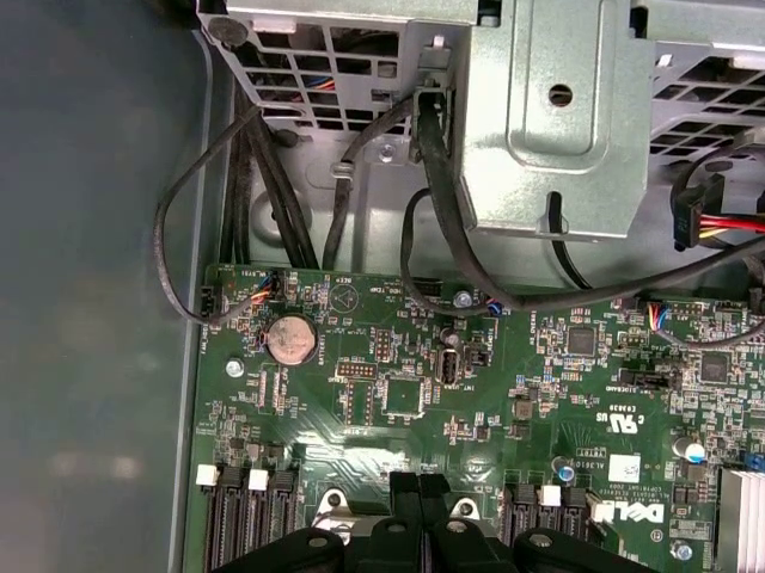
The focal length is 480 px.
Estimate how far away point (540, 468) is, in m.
0.200
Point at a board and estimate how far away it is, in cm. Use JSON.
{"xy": [395, 393], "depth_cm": 20.1}
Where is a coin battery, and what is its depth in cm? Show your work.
Location: (291, 340)
Edge pixels: (267, 340), (317, 340)
Size in the image = 317 - 267 = 50 px
Physical size ≈ 2.1 cm
Depth = focal length * physical size / size in the image = 480 * 2.1 / 50 = 20.2 cm
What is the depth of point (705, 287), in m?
0.217
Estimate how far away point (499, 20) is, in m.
0.122
